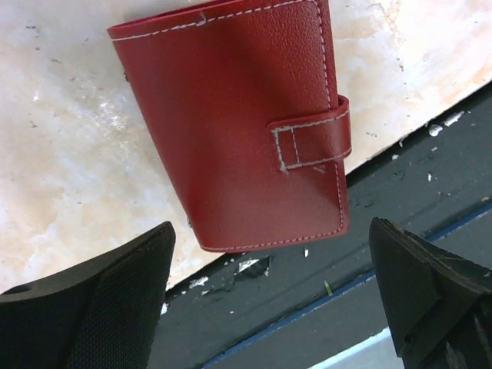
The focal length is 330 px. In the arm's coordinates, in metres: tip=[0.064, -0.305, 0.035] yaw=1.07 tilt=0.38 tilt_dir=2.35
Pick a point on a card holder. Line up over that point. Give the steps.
Card holder: pixel (227, 59)
Going straight down, the gripper lands at: (276, 223)
Offset right in the picture ≈ -0.017 m
Offset up in the picture ≈ 0.071 m
Picture right, in the arm's axes = (cos(yaw), sin(yaw)) = (cos(1.07), sin(1.07)) = (0.480, 0.877)
Picture up, in the arm's axes = (-sin(yaw), cos(yaw)) = (-0.877, 0.480)
Move = offset right × picture right + offset up × picture up = -0.017 × (0.480, 0.877) + 0.071 × (-0.877, 0.480) = (-0.070, 0.019) m
New position = tip + move = (0.064, -0.305) + (-0.070, 0.019) = (-0.006, -0.286) m
Distance to move = √((-0.070)² + 0.019²) = 0.073 m
Lined up before the move (within 0.02 m)? 0.073 ≥ 0.02, so no
